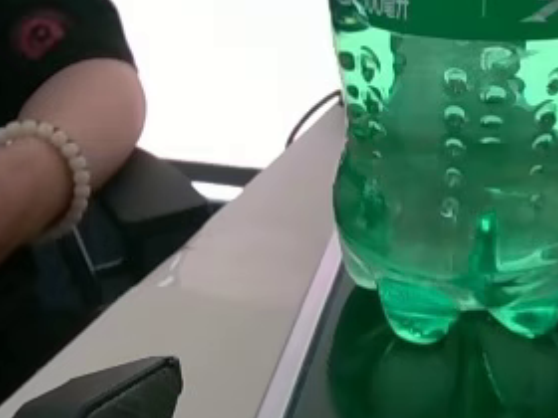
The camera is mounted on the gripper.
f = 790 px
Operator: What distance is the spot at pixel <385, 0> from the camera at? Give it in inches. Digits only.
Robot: 5.9
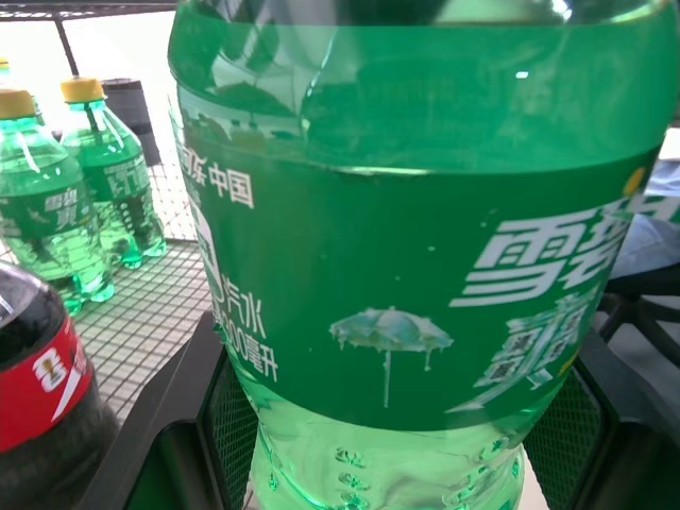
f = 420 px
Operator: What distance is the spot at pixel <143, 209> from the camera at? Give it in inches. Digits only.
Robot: 14.6
